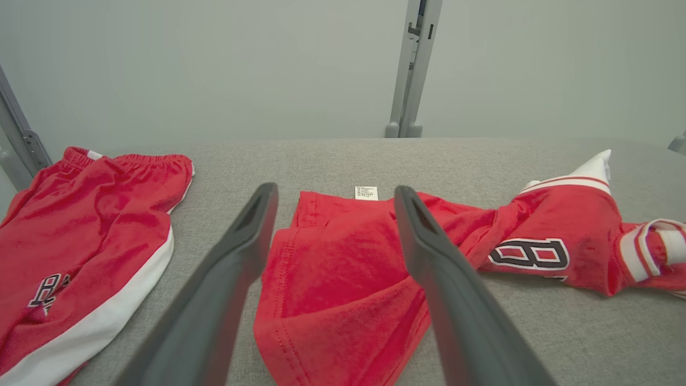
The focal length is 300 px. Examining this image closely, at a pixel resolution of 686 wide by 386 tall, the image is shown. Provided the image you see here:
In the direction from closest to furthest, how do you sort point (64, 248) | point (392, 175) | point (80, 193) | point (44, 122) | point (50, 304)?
1. point (50, 304)
2. point (64, 248)
3. point (80, 193)
4. point (392, 175)
5. point (44, 122)

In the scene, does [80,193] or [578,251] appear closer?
[578,251]

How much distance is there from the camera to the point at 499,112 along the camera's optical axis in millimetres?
877

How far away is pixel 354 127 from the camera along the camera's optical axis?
0.841 m

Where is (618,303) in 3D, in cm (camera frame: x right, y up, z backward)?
(23.0, -9.2, -24.9)

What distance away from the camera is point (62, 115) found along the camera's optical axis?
0.684m

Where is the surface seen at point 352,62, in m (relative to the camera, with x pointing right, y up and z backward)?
(0.025, 0.334, -0.732)

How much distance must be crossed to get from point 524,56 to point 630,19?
30.2cm

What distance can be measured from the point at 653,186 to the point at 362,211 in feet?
1.390

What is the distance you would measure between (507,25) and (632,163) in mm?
468

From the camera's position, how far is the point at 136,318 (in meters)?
0.206

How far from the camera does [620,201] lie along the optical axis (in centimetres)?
36.7

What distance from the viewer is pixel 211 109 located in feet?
2.436

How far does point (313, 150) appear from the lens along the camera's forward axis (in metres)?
0.425

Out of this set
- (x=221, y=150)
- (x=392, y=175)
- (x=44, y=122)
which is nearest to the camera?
(x=392, y=175)

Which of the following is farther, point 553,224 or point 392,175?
point 392,175

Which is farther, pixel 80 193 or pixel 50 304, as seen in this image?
pixel 80 193

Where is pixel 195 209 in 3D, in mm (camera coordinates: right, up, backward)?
(-154, -17, -298)

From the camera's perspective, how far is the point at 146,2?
0.581 meters

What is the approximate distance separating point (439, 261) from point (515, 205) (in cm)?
23.9

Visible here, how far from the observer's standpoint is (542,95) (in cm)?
86.2

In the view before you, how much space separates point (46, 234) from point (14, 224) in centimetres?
3.1

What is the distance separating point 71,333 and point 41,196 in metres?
0.194
